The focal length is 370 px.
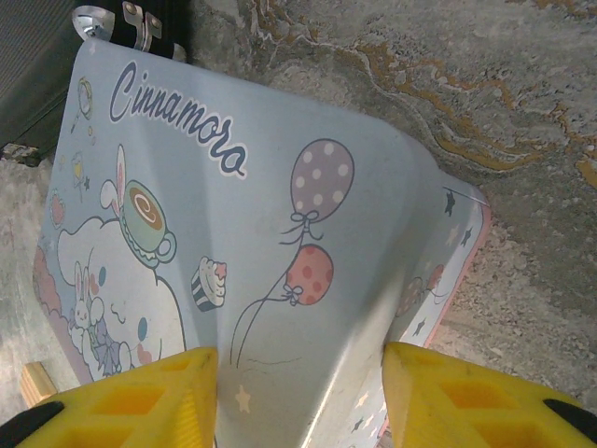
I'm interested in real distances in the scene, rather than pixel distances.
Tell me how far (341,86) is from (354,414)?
0.131m

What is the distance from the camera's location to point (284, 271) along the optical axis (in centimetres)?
8.1

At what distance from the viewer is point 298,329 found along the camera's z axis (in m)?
0.078

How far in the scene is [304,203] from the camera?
7.9 cm

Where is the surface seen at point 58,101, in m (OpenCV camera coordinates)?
(-0.171, -0.087, 0.256)

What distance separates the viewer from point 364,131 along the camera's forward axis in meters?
0.073

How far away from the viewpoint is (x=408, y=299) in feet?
0.278

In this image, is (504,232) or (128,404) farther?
(504,232)

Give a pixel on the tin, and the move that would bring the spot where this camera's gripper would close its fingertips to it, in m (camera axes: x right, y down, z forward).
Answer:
(280, 233), offset (-0.005, -0.033, -0.011)

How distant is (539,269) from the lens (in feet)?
0.369

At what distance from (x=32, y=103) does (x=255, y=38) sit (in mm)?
178

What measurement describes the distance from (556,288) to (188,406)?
108 millimetres

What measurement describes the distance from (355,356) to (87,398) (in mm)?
52

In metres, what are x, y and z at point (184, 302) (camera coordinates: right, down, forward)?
(-0.032, 0.022, 0.102)

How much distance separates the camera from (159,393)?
0.070m

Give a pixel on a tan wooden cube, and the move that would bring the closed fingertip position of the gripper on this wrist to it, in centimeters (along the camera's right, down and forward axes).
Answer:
[37,383], offset (-25.9, 12.1, 26.2)

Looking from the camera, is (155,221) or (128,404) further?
(155,221)

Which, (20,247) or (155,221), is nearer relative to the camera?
(155,221)

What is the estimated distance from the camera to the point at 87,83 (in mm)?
147
